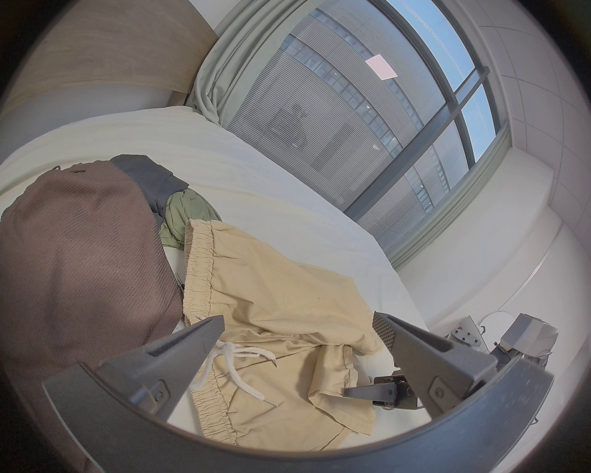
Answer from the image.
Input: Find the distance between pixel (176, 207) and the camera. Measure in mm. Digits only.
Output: 202
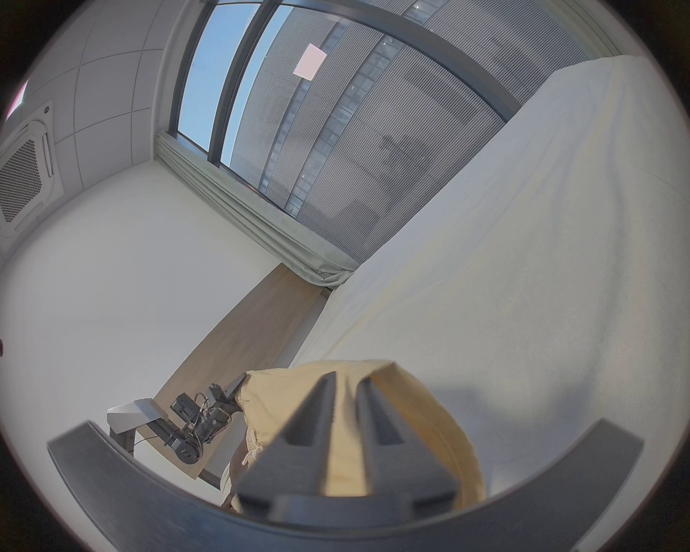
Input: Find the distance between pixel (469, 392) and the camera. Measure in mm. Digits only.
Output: 149
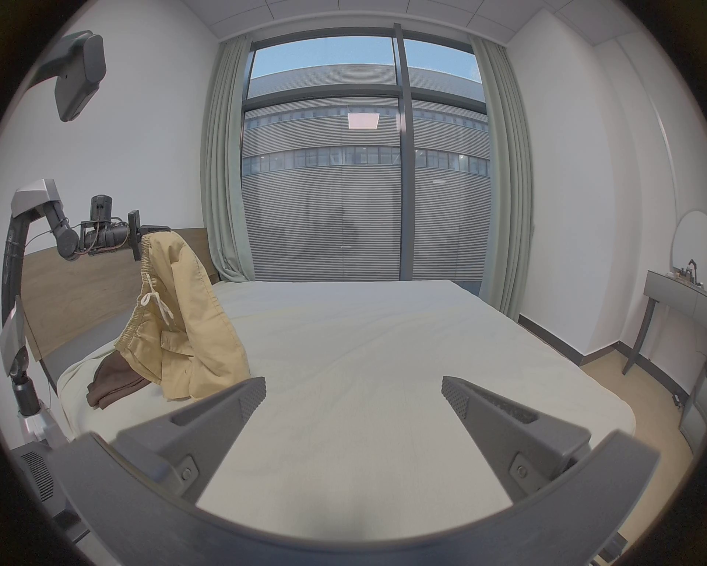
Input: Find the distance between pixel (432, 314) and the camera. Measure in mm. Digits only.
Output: 856
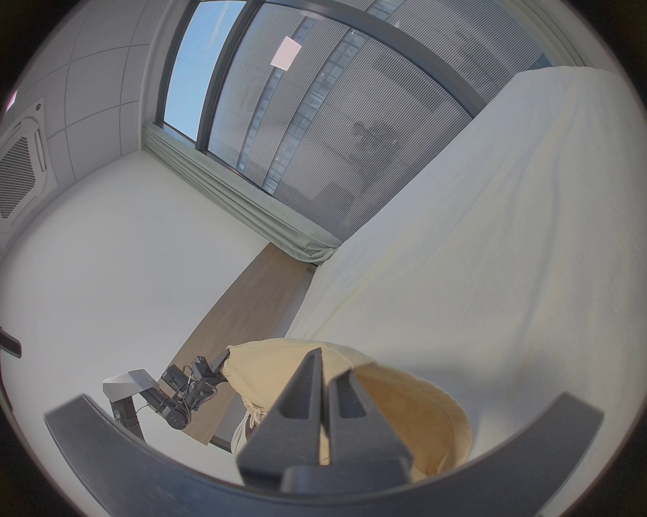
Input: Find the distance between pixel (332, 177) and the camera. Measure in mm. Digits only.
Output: 1180
